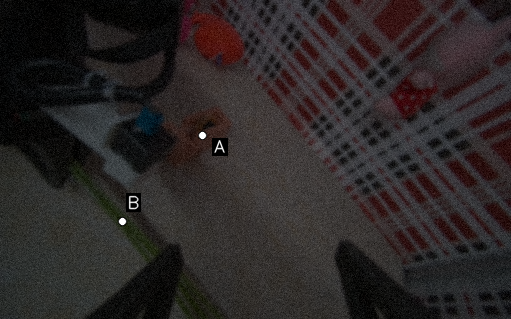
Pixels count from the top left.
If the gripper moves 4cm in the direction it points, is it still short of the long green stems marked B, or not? yes
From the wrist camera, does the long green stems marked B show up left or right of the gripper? left
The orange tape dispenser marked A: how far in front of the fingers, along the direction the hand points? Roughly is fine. 21cm
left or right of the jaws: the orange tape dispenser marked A left
